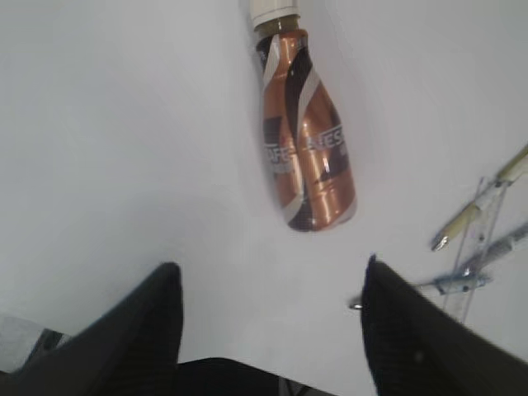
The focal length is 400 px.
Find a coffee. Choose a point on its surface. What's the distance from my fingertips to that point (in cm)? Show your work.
Where the fingertips would meet: at (272, 290), depth ≈ 12.0 cm
Coffee: at (304, 152), depth ≈ 27.3 cm
Ahead = object depth - fingertip depth = 27.3 - 12.0 = 15.3 cm
Right of the fingertips ≈ 2.5 cm
Down from the fingertips ≈ -5.3 cm
Total distance = √(ahead² + right² + down²) = √(15.3² + 2.5² + (-5.3)²) = 16.4 cm
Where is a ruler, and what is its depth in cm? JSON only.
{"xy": [483, 256], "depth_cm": 39.0}
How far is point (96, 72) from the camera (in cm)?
28.5
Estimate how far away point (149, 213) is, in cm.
31.4
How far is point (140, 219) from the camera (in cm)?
31.3
